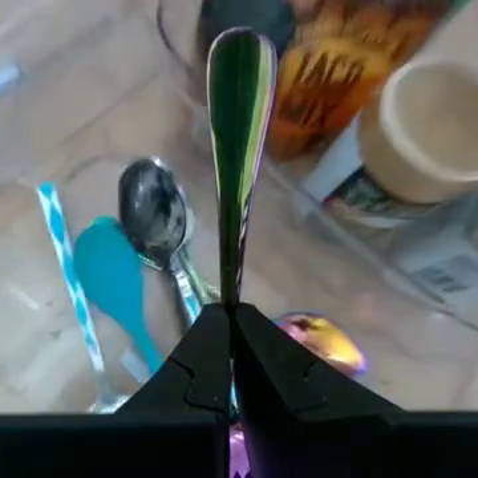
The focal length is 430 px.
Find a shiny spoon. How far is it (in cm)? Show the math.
Position in the image: (156, 211)
Edge pixels: (141, 256), (193, 226)
Apparent span = sqrt((193 - 141)^2 + (256 - 226)^2) = 60 px
Physical span: about 3.8 cm
Distance from the camera = focal length * physical span / apparent span = 430 * 3.8 / 60 = 27.2 cm
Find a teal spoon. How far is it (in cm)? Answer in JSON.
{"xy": [108, 266], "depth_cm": 26.4}
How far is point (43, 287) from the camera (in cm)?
26.2
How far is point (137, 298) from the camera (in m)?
0.26
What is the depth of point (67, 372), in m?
0.25
